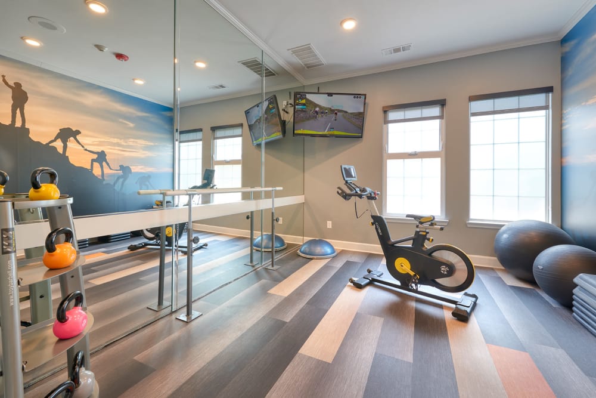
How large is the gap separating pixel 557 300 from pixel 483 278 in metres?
0.71

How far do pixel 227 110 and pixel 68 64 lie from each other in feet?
4.80

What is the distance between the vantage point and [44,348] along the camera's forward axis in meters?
0.93

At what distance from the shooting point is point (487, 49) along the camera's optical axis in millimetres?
3334

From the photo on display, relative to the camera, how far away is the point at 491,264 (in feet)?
11.1

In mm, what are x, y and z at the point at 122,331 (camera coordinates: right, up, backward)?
(-1263, -952, -1813)

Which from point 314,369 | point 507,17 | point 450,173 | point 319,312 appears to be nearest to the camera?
point 314,369

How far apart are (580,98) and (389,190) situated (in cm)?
225

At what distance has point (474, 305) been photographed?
7.39 feet

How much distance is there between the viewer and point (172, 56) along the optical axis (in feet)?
6.84

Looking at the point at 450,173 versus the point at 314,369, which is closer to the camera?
the point at 314,369

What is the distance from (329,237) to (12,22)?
13.1 ft

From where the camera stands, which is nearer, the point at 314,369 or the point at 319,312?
the point at 314,369

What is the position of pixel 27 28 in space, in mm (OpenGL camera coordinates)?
(-1397, 878, -1303)

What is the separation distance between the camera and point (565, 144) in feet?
9.78

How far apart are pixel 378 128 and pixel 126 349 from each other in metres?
3.94

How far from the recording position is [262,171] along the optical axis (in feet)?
11.2

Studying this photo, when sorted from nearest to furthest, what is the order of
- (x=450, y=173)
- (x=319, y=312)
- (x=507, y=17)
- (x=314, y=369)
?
1. (x=314, y=369)
2. (x=319, y=312)
3. (x=507, y=17)
4. (x=450, y=173)

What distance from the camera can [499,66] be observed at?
10.9 feet

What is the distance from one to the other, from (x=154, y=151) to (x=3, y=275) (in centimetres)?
132

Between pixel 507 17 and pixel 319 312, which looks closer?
pixel 319 312

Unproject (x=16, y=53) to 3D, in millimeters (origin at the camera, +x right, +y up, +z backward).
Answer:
(-1397, 723, -1253)

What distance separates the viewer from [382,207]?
401 centimetres
